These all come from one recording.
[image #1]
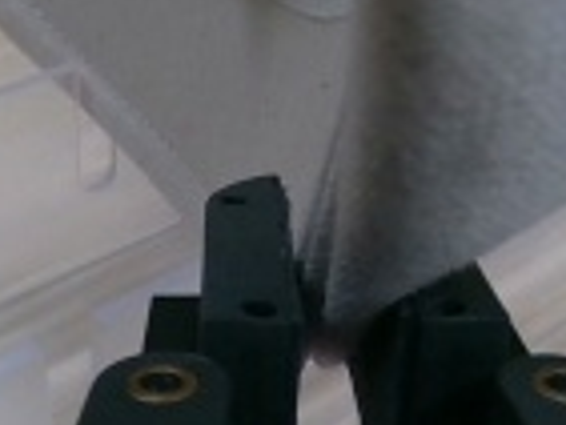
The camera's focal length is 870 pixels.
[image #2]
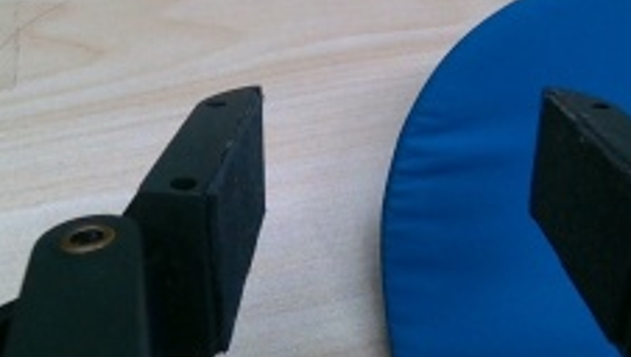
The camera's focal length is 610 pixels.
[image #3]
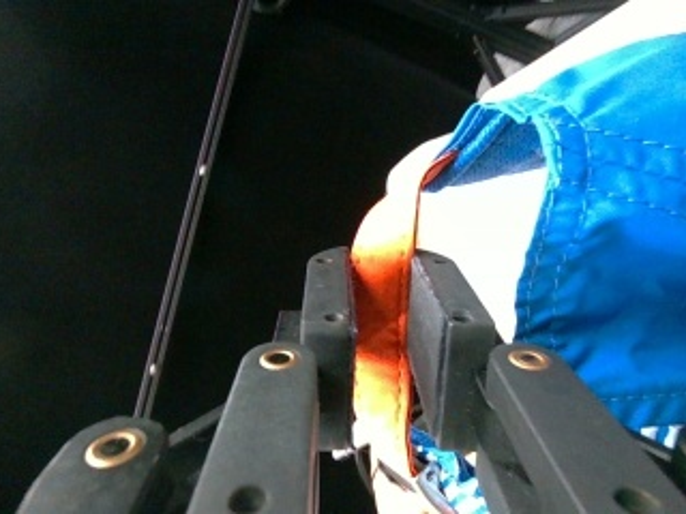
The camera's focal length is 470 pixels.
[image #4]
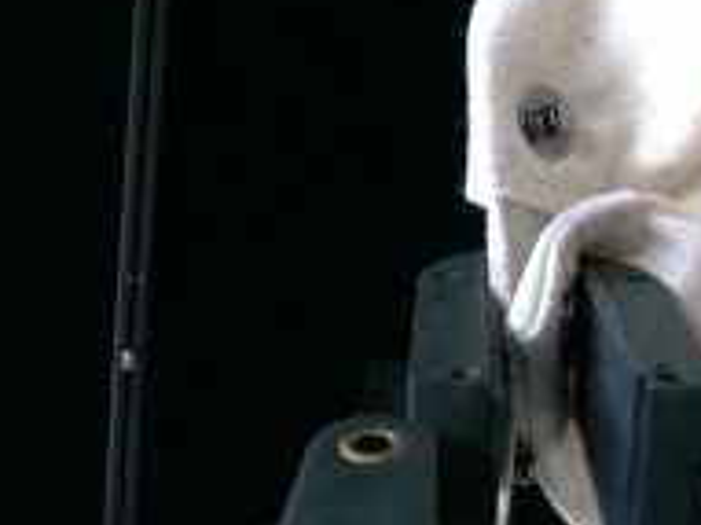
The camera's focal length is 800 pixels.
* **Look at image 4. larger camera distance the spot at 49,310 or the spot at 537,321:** spot at 49,310
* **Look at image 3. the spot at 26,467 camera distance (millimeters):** 1136
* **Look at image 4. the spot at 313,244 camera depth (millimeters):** 1181
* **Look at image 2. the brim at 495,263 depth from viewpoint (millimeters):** 152
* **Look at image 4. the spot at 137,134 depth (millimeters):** 1084
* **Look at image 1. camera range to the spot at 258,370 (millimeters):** 83
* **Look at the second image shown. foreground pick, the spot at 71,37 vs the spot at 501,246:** spot at 501,246
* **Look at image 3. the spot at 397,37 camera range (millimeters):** 1565
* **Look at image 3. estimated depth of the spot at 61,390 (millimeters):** 1168
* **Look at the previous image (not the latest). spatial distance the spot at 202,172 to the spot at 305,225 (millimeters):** 335
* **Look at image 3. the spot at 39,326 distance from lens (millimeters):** 1158
